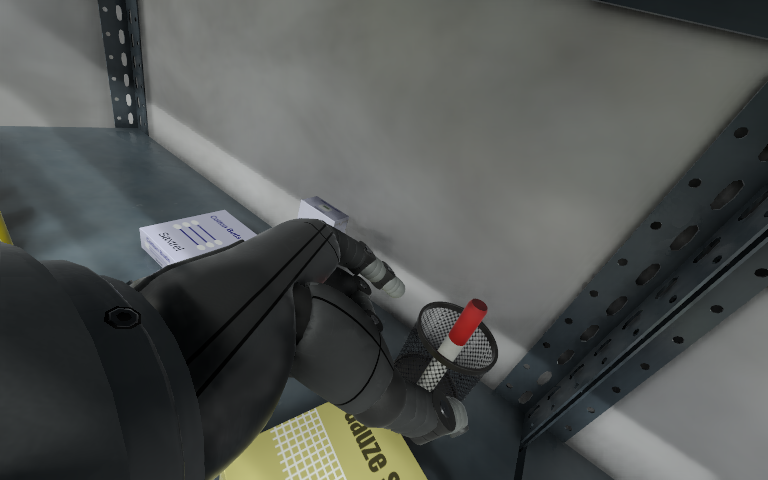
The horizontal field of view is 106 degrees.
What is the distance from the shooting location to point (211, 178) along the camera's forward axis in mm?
564

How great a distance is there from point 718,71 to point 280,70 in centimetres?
43.6

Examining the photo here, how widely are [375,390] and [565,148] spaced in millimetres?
270

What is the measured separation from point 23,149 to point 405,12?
0.617 metres

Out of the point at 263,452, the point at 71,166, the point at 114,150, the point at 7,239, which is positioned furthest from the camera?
the point at 114,150

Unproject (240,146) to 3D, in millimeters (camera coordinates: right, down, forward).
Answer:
(-240, -156, 491)

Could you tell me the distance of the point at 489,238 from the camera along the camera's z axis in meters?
0.316

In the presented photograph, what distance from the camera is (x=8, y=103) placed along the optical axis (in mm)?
563

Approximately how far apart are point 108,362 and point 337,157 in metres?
0.379

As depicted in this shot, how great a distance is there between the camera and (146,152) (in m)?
0.573

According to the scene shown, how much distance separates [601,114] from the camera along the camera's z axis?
9.42 inches

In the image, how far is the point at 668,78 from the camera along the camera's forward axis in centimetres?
21.4

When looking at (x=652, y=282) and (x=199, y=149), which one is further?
(x=199, y=149)

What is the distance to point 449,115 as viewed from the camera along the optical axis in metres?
0.301

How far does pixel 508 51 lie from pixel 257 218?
431 millimetres

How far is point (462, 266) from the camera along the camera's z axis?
0.342 m

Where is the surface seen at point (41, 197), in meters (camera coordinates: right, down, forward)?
(-0.455, -0.056, 0.389)

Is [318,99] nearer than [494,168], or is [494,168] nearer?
[494,168]

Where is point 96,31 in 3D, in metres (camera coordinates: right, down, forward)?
(-0.594, -0.431, 0.606)

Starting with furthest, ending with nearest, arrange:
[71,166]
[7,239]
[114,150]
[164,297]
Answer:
[114,150] > [71,166] > [7,239] > [164,297]

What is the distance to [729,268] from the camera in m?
0.194

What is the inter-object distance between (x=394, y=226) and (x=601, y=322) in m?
0.237

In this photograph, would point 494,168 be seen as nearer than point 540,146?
No
